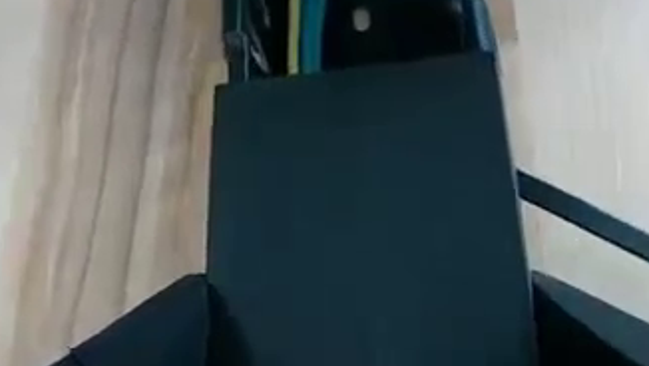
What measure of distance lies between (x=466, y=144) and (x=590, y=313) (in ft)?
0.097

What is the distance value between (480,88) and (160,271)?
0.334 feet

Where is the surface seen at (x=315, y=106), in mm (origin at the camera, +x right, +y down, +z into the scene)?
(-1, -12, 106)

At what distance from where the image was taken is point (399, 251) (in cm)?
9.3

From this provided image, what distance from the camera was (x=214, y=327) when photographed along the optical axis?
9.2cm

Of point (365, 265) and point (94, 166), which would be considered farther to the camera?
point (94, 166)

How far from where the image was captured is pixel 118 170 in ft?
0.593

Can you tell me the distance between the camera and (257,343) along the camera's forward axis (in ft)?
0.297

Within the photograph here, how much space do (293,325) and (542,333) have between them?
3.5cm

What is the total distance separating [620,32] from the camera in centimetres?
17.1

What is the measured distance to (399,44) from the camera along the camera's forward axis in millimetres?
114

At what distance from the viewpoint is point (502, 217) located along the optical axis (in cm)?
9.2

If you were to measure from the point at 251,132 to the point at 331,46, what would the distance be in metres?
0.023

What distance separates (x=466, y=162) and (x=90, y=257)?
0.379 ft

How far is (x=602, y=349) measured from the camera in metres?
0.077

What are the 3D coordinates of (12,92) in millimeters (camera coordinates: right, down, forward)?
(-95, -28, 197)

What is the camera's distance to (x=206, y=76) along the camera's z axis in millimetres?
187

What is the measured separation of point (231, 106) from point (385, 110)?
0.084 ft

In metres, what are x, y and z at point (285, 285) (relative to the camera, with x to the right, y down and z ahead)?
(-0.006, 0.015, 0.094)
